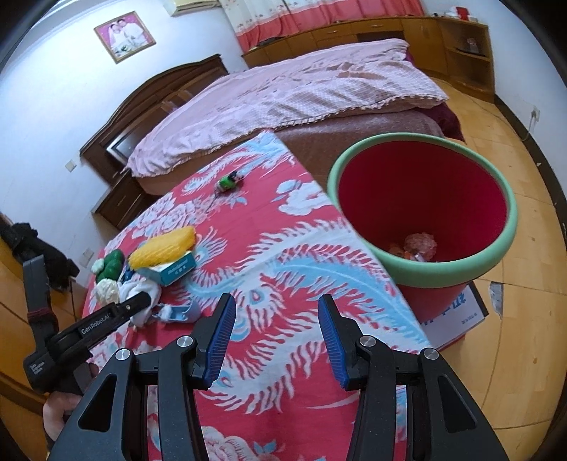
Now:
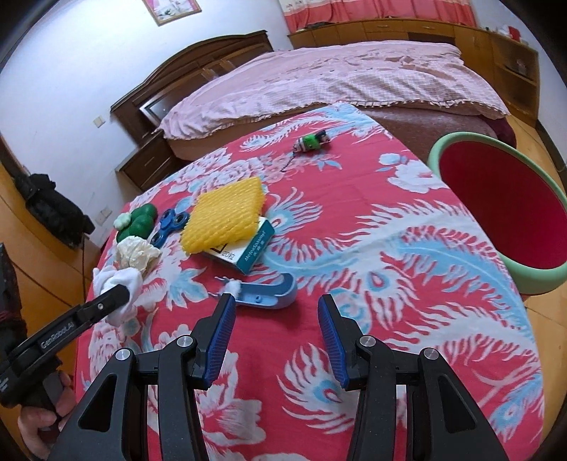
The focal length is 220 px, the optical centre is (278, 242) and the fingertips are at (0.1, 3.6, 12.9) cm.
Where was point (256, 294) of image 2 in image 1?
[181, 313]
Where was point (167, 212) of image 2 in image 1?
[130, 256]
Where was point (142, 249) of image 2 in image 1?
[113, 288]
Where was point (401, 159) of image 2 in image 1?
[296, 184]
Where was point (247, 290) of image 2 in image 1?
[177, 311]
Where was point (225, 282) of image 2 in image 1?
[161, 307]
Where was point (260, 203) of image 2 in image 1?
[188, 243]
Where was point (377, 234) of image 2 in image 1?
[260, 259]
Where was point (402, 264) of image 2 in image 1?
[275, 281]
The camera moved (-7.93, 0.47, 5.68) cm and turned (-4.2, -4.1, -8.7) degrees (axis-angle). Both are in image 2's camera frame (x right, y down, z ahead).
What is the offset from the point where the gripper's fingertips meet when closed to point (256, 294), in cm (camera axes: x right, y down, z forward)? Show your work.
In image 1: (181, 313)
Lens distortion: too large to triangulate
Depth by eye ≈ 15.5 cm
Right of the camera = (x - centre x) · depth / focal length = (256 - 278) · 15.5 / 220 = -1.6 cm
Down from the camera = (y - centre y) · depth / focal length = (294 - 242) · 15.5 / 220 = 3.7 cm
Offset = (right, down, depth) - fingertips = (-1.6, 3.7, 15.5) - (0.1, 3.6, 12.9) = (-1.7, 0.1, 2.6) cm
Between the fingers? no
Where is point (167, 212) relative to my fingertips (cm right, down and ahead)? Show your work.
In image 1: (130, 256)
Lens distortion: too large to triangulate
Depth by eye ≈ 30.0 cm
Right of the camera ≈ -17.0 cm
Down from the camera ≈ -4.6 cm
Offset = (right, down, depth) - fingertips = (-17.0, -4.6, 30.0) - (0.1, 3.6, 12.9) = (-17.1, -8.2, 17.1) cm
Between the fingers? no
